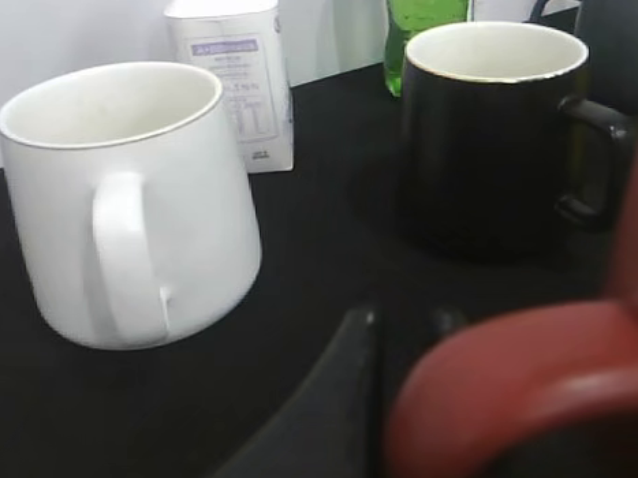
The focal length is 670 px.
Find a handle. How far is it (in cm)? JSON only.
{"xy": [135, 298], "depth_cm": 20.6}
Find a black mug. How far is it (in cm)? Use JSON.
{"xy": [493, 104], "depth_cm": 27.1}
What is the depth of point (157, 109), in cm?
28.7
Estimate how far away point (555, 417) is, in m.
0.069
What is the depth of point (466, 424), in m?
0.070
